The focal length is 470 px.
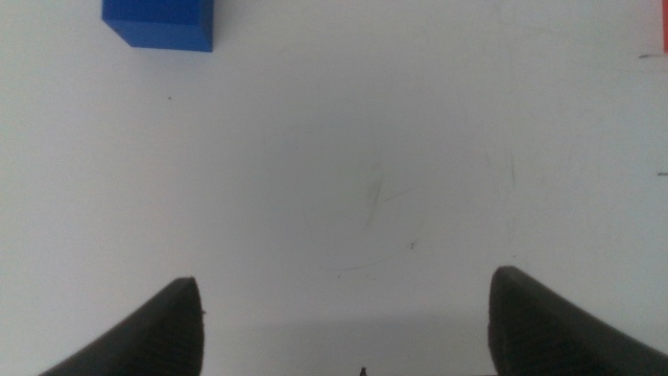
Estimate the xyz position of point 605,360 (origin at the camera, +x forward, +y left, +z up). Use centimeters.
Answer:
(7.4, -4.2, -2.7)

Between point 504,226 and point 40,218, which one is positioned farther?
point 504,226

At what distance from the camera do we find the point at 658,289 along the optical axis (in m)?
0.314

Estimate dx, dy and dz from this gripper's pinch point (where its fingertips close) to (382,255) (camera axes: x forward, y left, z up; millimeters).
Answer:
(179, -26, -12)

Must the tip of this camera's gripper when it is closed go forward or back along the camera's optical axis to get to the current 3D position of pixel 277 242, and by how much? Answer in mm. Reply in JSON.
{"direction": "forward", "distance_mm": 172}

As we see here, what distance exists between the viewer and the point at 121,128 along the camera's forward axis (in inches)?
11.12

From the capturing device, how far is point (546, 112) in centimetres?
31.1

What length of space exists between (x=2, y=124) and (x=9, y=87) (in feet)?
0.074

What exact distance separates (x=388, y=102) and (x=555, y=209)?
130 millimetres

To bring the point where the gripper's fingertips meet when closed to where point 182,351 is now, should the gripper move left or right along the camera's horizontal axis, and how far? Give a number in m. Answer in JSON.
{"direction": "left", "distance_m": 0.038}

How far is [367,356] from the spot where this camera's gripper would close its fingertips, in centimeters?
19.2

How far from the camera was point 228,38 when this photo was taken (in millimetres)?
290

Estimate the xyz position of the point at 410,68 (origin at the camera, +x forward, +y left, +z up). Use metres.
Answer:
(0.302, -0.049, 0.076)

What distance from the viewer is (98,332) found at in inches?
11.04

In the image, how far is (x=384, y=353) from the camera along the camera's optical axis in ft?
0.975

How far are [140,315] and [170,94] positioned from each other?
0.214 meters

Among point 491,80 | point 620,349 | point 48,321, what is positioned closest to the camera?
point 620,349

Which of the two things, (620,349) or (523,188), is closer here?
(620,349)

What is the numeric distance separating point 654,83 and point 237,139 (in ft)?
0.919

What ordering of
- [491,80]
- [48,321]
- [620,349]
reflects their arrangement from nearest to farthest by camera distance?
[620,349] < [48,321] < [491,80]

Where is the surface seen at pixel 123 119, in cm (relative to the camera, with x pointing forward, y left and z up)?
(28.2, 12.5, 4.1)

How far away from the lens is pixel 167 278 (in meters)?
0.284

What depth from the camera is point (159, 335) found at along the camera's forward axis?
0.096 metres

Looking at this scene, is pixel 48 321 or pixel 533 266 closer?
pixel 48 321

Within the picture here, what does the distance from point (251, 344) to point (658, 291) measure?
26.8 cm

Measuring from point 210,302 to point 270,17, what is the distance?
178 millimetres

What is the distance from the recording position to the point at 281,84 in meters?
0.293
